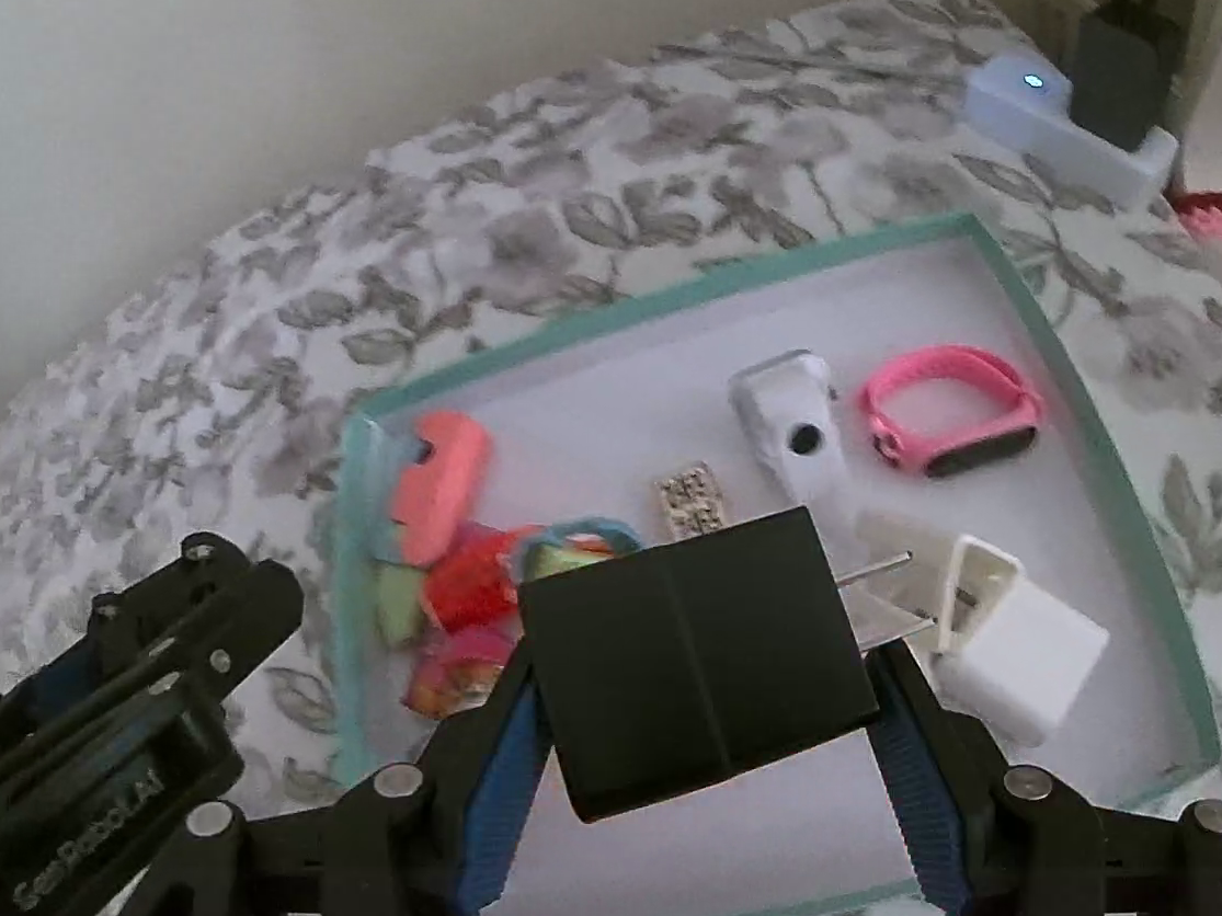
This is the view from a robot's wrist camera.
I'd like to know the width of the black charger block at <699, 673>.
The black charger block at <699, 673>: about 5.0 centimeters.
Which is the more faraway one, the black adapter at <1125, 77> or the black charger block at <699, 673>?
That's the black adapter.
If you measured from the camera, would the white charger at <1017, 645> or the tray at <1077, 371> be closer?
The white charger, it seems.
